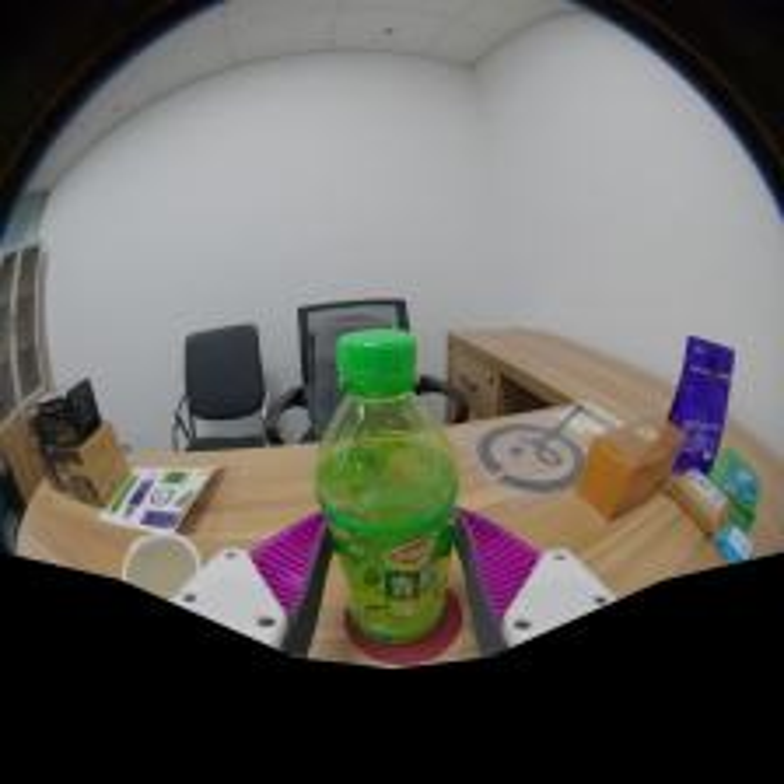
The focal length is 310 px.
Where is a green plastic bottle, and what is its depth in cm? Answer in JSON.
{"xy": [386, 491], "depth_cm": 10.4}
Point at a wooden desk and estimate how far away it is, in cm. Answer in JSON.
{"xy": [579, 526], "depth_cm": 24.5}
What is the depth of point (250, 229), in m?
1.214
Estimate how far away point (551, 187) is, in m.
0.943
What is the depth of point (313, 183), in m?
1.203
